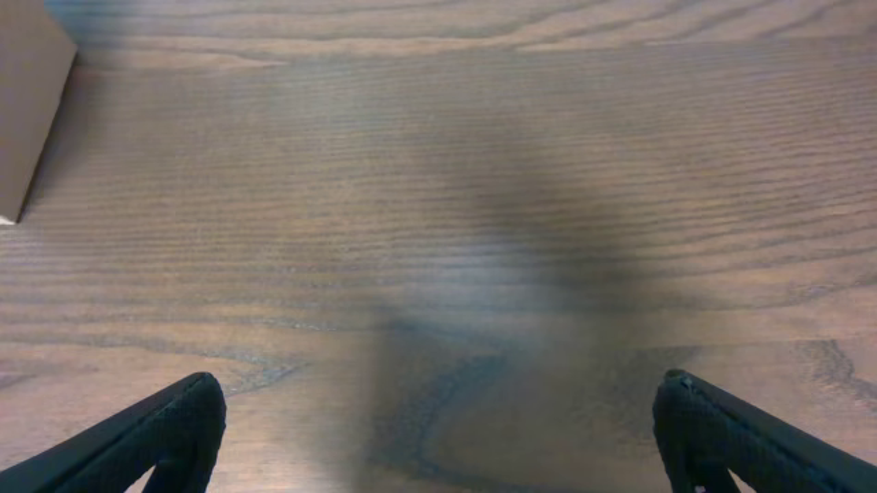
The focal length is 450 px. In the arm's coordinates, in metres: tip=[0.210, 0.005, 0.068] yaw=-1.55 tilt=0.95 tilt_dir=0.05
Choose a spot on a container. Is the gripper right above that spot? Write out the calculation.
Container: pixel (29, 110)
Spot straight below the gripper: (443, 445)
Gap right in the image ≈ -0.215 m
Gap up in the image ≈ 0.157 m
Image right, in the arm's axes = (cos(yaw), sin(yaw)) = (cos(-1.55), sin(-1.55)) = (0.021, -1.000)
Image up, in the arm's axes = (-sin(yaw), cos(yaw)) = (1.000, 0.021)
Move = gap right × image right + gap up × image up = -0.215 × (0.021, -1.000) + 0.157 × (1.000, 0.021) = (0.152, 0.218) m
New position = tip + move = (0.210, 0.005) + (0.152, 0.218) = (0.362, 0.223) m
Distance to move = √(0.152² + 0.218²) = 0.266 m
Lined up (within 0.02 m)? 0.266 ≥ 0.02, so no
